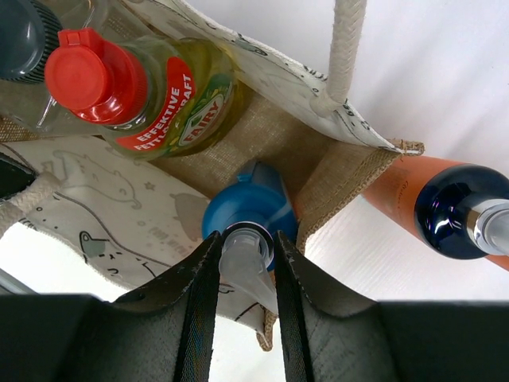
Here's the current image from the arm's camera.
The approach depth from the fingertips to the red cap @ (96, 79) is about 0.4 inches.
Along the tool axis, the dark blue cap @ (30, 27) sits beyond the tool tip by 1.7 inches.
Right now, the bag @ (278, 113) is 6.9 inches from the gripper tips.
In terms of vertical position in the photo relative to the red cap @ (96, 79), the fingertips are further down.
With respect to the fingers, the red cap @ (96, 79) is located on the left.
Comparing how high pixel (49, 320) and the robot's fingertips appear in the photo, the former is lower.
